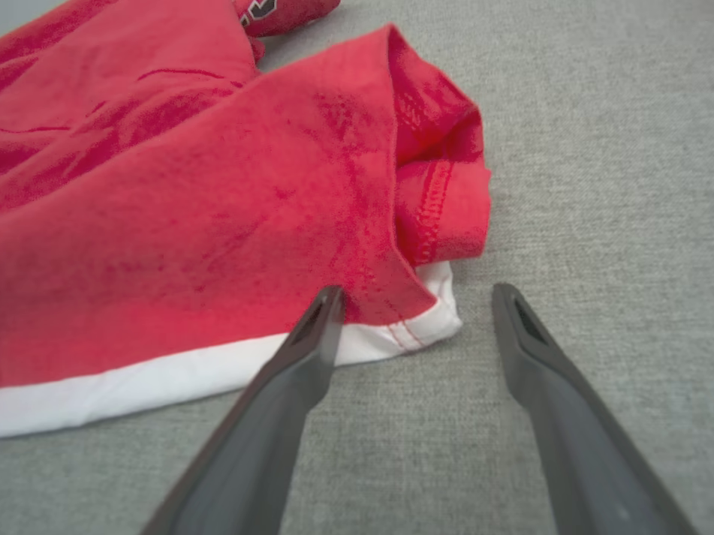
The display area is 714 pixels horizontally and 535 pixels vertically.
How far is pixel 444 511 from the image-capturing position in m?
0.083

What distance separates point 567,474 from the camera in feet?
0.194

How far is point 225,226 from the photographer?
0.345ft

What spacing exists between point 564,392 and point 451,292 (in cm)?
4.1

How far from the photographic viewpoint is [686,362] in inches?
3.08

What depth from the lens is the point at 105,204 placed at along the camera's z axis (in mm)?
107

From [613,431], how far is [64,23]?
0.325 metres

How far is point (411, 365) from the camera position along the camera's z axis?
0.100m

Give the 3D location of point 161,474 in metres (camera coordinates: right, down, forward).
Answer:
(-0.054, 0.058, 0.109)

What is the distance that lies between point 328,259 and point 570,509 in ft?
0.247

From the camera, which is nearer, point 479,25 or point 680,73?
point 680,73

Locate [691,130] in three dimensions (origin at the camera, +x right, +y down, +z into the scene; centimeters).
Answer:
(11.1, -4.6, 10.7)

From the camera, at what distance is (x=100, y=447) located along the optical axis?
0.120 meters

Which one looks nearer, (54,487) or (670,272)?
(670,272)

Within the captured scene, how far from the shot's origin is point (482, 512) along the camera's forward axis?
0.080 metres

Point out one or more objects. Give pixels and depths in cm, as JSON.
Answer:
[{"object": "garment", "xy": [149, 223], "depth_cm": 10.7}]

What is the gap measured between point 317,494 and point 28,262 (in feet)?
0.335

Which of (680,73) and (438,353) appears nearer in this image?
(438,353)
